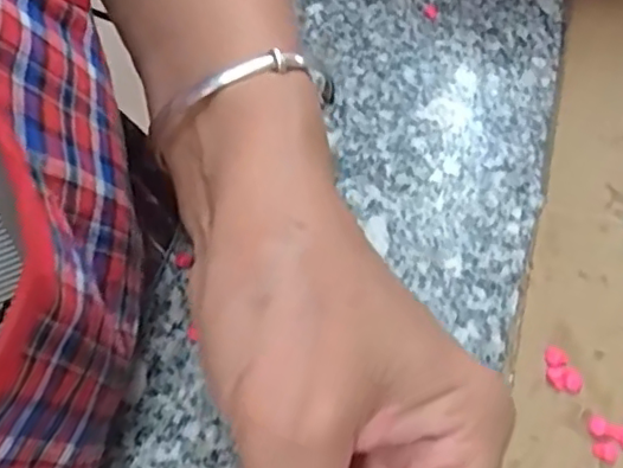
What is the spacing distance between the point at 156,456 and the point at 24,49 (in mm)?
144

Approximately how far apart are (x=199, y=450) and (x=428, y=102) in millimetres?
169

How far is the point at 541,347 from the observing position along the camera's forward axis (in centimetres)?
24.8

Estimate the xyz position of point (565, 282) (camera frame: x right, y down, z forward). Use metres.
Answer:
(0.098, 0.018, 0.260)

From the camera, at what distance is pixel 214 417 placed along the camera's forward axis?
25.5 cm

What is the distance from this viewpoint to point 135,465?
9.87 inches

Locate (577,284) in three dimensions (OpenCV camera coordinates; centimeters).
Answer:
(10.2, 1.9, 25.9)

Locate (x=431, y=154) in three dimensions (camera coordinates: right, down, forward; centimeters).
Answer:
(5.3, -3.5, 29.2)

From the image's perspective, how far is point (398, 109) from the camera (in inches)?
11.96

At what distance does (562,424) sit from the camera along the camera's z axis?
9.34 inches

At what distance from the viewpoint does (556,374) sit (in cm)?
24.3

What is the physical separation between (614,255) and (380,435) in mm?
146

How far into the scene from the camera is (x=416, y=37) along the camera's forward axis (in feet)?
1.051

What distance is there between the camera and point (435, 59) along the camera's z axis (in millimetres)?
313

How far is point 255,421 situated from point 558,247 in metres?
0.164

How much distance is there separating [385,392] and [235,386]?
1.34 inches

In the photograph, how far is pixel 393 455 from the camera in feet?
0.555
